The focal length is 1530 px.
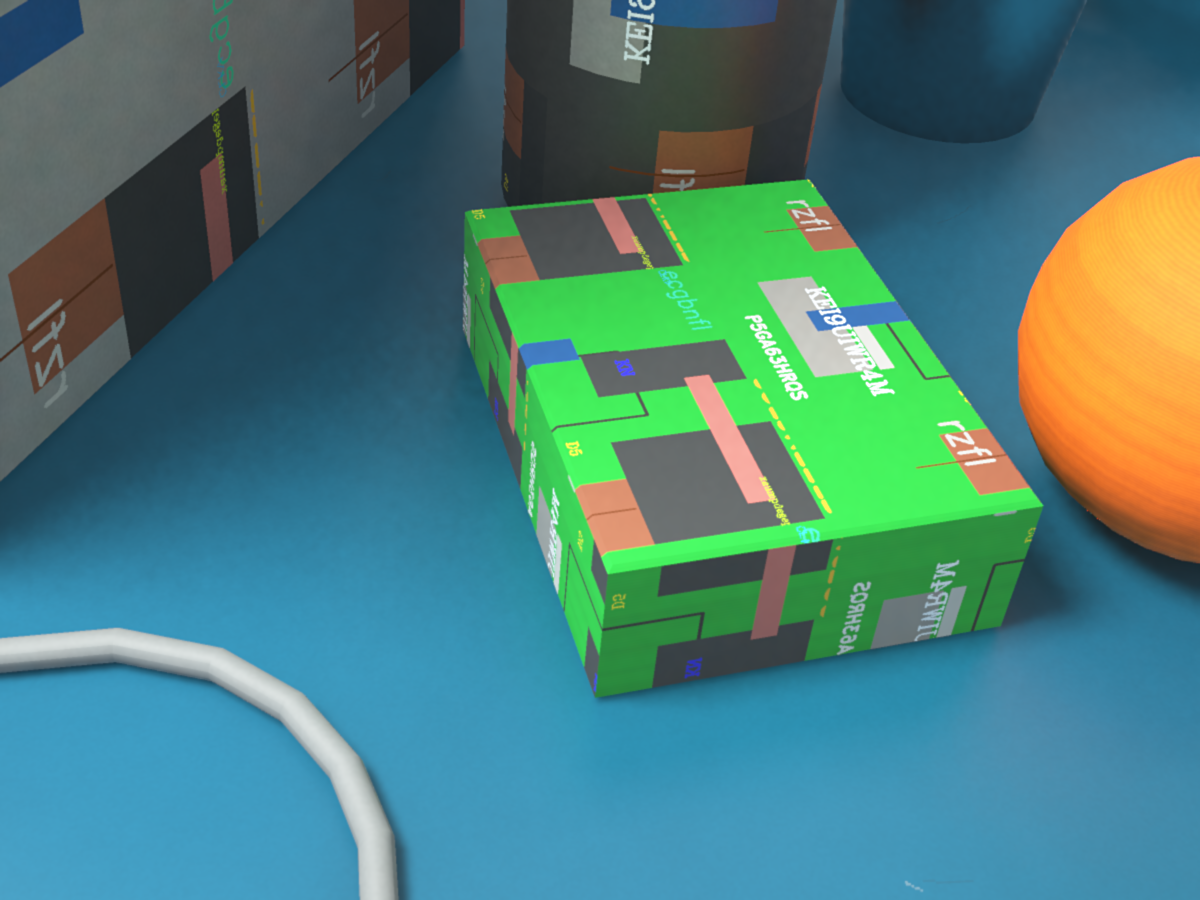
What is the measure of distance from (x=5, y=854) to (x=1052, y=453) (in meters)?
0.163

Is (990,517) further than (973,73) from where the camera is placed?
No

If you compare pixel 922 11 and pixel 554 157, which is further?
pixel 922 11

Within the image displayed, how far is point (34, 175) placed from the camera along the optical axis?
9.16 inches

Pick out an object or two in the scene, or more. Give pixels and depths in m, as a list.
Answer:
- box (733, 435): 0.228 m

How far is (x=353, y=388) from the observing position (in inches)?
10.73

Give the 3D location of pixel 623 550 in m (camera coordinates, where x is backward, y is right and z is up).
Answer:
(-0.208, 0.003, -0.014)

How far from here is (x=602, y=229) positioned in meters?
0.267

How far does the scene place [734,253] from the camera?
10.42 inches

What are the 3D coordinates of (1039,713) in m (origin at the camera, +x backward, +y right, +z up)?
(-0.227, 0.065, -0.039)

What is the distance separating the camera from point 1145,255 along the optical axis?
224 millimetres

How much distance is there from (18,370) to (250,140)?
0.071 meters

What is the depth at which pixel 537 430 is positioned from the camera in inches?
9.28

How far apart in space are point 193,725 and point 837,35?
26.0 cm

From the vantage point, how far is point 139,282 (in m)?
0.269

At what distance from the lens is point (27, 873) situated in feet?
0.639

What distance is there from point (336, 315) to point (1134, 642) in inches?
6.00

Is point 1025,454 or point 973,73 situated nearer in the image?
point 1025,454
